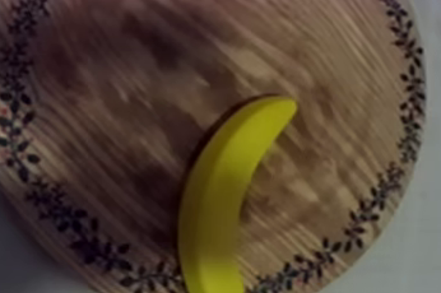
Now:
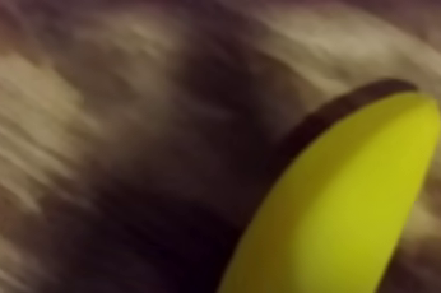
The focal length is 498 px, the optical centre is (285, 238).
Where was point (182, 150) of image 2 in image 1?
[189, 94]
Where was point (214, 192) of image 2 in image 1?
[196, 113]
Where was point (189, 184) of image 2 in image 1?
[188, 107]
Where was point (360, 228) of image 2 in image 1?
[254, 122]
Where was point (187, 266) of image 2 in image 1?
[179, 140]
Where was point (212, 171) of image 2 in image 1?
[197, 104]
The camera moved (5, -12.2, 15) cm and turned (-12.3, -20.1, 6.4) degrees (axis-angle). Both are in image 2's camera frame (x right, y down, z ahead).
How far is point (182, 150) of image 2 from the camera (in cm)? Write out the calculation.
Same point in image 1: (189, 94)
Lens distortion: too large to triangulate
Depth by eye ≈ 10.9 cm
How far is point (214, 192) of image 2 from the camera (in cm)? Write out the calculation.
Same point in image 1: (196, 113)
Lens distortion: too large to triangulate
Depth by eye ≈ 11.4 cm
